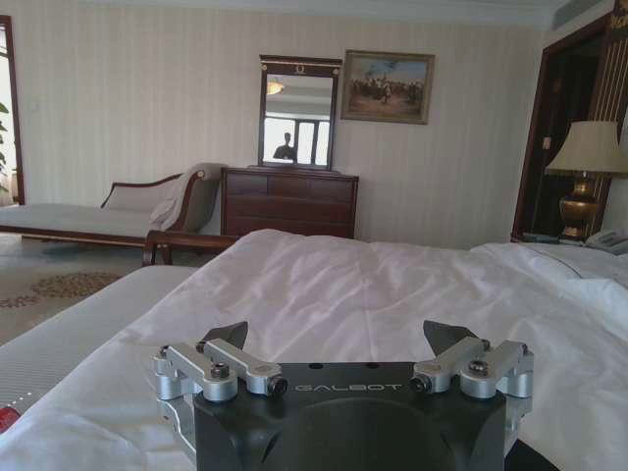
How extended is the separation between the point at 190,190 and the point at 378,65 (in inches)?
78.16

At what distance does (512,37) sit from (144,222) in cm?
355.0

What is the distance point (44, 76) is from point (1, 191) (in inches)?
49.78

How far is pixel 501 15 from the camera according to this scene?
10.983ft

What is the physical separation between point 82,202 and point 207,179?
5.367 feet

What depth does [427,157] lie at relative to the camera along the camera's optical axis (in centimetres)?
360.4

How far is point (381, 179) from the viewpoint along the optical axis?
3.657 metres

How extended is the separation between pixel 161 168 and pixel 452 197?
2798 millimetres

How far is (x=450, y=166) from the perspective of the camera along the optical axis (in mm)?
3611

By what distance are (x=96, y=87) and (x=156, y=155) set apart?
0.813 m

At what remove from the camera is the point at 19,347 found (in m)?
0.992

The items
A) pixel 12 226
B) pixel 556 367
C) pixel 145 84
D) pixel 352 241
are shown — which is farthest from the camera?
pixel 145 84

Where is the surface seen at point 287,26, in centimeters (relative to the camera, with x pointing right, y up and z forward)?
(-24.8, 190.6, 343.1)

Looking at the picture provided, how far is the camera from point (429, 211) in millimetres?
3697

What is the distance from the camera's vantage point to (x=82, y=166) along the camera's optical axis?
3727 millimetres

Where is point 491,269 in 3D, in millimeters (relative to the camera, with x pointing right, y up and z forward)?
(618, -101, 1361)

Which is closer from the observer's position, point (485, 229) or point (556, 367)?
point (556, 367)

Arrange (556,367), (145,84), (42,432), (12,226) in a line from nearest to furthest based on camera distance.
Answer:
(42,432) → (556,367) → (12,226) → (145,84)

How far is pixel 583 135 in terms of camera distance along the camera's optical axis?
2261mm

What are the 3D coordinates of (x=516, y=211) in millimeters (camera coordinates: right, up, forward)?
(1860, 272, 3569)

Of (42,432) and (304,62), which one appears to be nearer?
(42,432)

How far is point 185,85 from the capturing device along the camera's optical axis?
3559 mm
